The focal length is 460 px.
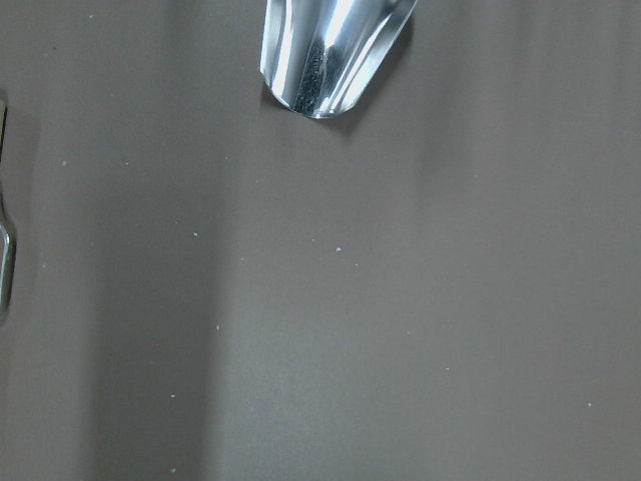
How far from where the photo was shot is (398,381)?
0.34 meters

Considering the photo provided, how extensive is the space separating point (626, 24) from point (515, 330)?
0.784 feet

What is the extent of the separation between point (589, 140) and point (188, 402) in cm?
35.2

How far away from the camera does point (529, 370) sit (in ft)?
1.14

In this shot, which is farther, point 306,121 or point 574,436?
point 574,436

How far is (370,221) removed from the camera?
33.7 cm

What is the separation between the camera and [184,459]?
341mm

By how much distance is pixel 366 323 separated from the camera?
13.44 inches

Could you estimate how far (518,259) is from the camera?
0.34 m

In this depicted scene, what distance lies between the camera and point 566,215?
343 millimetres

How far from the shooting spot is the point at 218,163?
0.33 meters

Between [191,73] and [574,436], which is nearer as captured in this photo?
[191,73]

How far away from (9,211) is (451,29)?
0.34m

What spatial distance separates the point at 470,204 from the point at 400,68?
0.363 ft

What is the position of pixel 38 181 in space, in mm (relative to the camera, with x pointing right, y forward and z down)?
(-199, 325, -40)

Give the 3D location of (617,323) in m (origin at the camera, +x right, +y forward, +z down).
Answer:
(0.224, 0.350, 0.064)

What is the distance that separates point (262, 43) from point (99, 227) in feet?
0.57

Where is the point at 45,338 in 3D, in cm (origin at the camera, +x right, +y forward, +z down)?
(-19.8, 33.2, 7.1)

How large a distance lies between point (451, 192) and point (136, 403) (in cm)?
27.6

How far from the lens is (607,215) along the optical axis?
0.34 m
